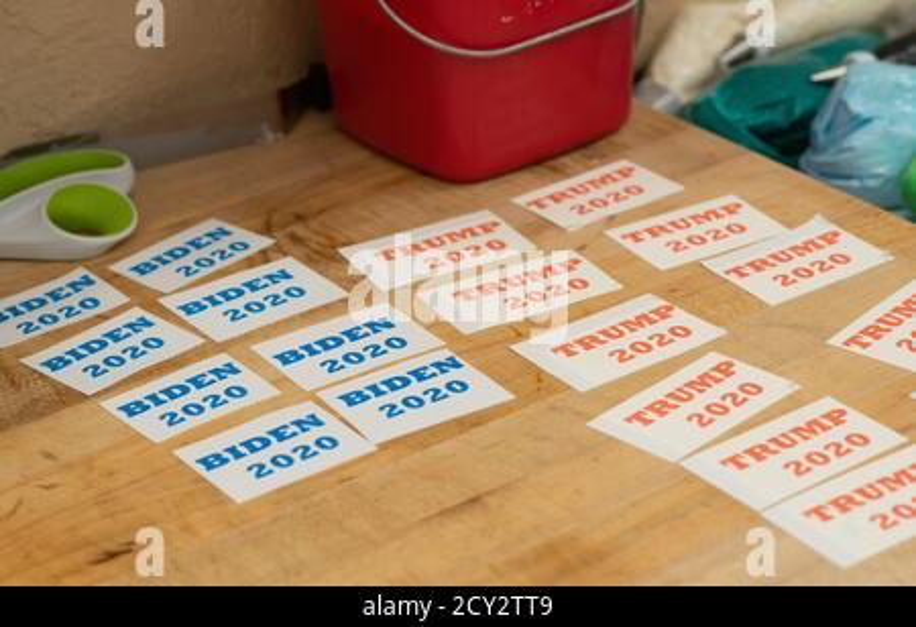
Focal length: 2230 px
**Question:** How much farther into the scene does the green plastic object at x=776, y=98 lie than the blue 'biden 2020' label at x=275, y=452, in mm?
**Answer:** 322

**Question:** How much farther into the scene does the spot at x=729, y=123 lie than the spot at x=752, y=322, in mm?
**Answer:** 229

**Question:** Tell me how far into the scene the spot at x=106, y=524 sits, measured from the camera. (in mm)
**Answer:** 1056

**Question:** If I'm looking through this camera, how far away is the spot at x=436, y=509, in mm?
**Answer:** 1054

